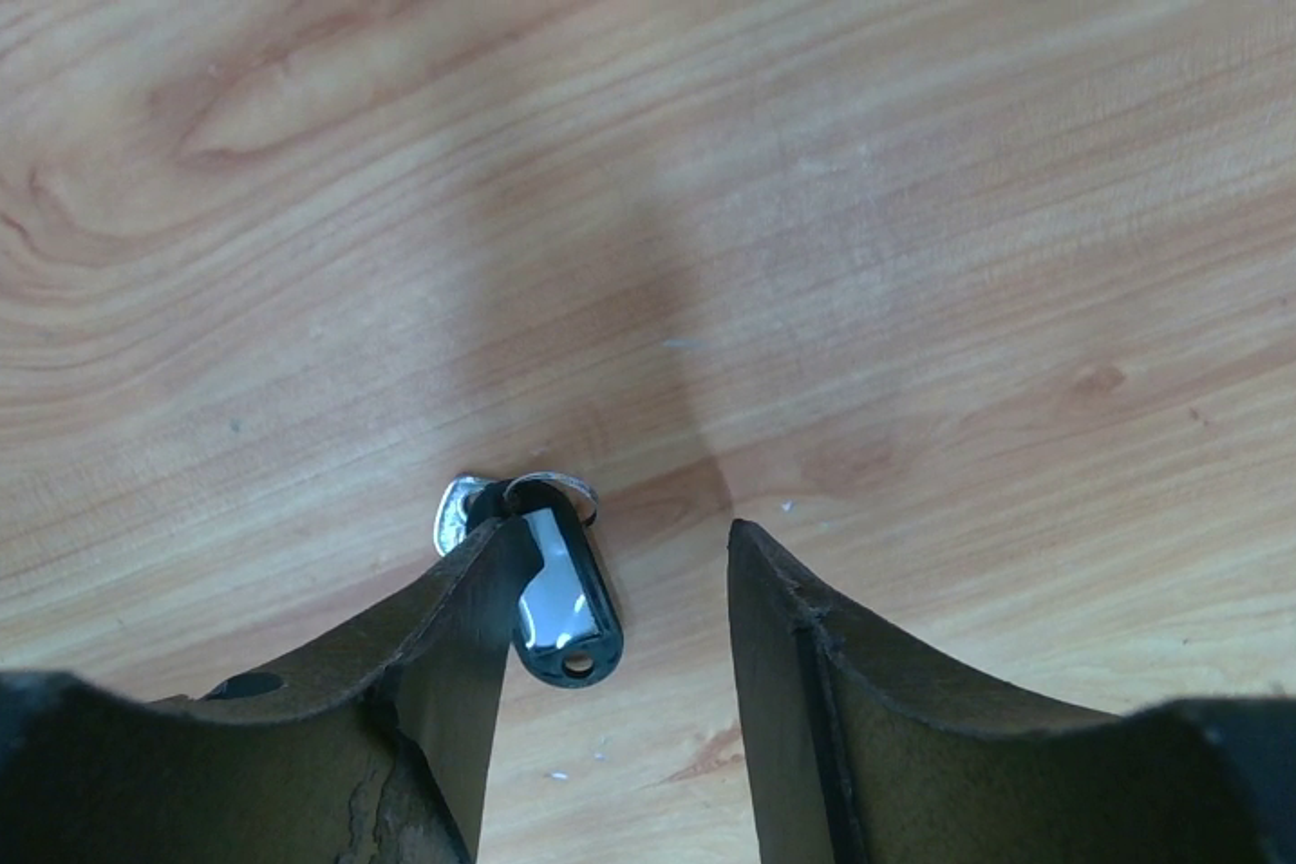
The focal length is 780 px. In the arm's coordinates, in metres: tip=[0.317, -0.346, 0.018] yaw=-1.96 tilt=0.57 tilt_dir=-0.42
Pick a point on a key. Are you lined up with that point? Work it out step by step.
Key: at (566, 637)
Where the gripper would land: (618, 519)
Gap right in the picture: about -0.010 m
Gap up in the picture: about -0.025 m
Picture right, in the arm's axes = (cos(yaw), sin(yaw)) = (cos(-1.96), sin(-1.96)) = (-0.379, -0.925)
Picture up, in the arm's axes = (-sin(yaw), cos(yaw)) = (0.925, -0.379)
Move = gap right * picture right + gap up * picture up = -0.010 * (-0.379, -0.925) + (-0.025) * (0.925, -0.379) = (-0.019, 0.019) m
New position = tip + move = (0.317, -0.346) + (-0.019, 0.019) = (0.298, -0.327) m
Length of the move = sqrt((-0.019)^2 + 0.019^2) = 0.027 m
Lined up (within 0.02 m)? 0.027 >= 0.02, so no
